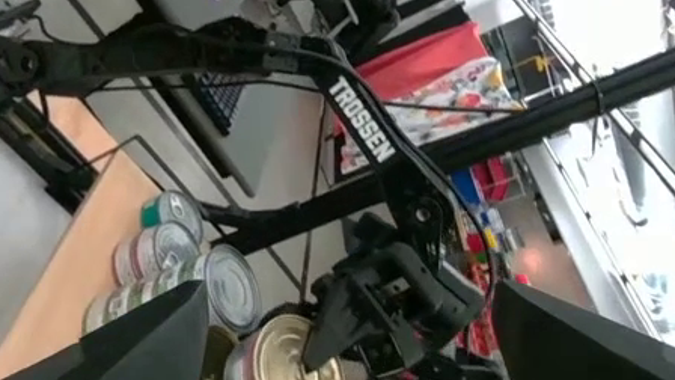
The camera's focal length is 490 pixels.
So how far away from us is point (112,229) in this picture?
A: 33.5 inches
B: 22.0 inches
B

Distance of point (642,309) from the lens?
A: 286.4 inches
B: 184.3 inches
C: 445.2 inches
B

Looking at this photo, what's the depth of point (145,257)?
A: 28.9 inches
B: 20.4 inches
C: 41.0 inches
D: 14.4 inches
B

What depth would a depth sensor at the camera report for the stacked cans at (155,254)?
A: 67.4 inches
B: 20.4 inches
C: 37.1 inches
D: 11.2 inches
B

Which sits closer to the camera, point (665,368) or the held can at (296,376), in this frame?
A: the held can at (296,376)
B: point (665,368)
B

